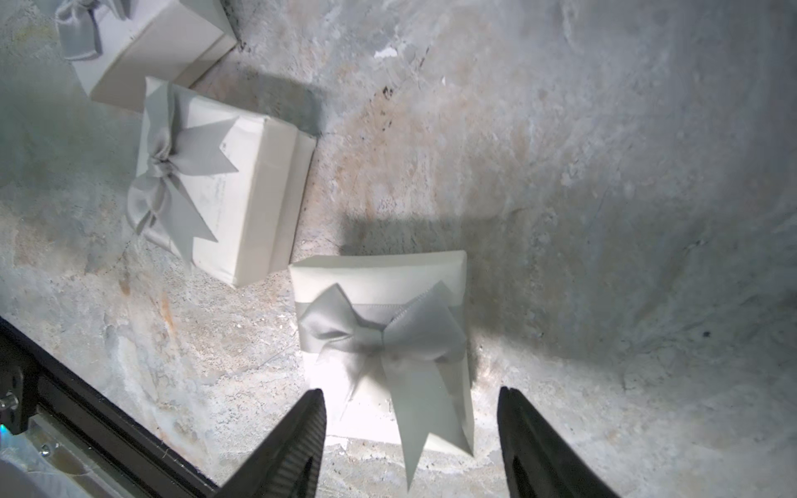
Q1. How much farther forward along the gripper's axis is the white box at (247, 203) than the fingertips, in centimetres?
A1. 5.4 centimetres.

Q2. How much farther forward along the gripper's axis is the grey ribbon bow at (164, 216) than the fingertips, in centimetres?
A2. 5.8 centimetres.

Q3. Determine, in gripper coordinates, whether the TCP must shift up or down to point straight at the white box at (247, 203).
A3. Up.

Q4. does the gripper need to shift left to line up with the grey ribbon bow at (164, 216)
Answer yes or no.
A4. Yes.

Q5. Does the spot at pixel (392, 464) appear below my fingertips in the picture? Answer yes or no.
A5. Yes.

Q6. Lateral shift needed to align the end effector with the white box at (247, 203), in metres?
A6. Left by 0.070 metres.

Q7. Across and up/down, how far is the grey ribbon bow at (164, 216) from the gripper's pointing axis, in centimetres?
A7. Left by 11.3 centimetres, up by 4.1 centimetres.

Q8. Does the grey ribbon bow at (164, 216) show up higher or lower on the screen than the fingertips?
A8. Higher.

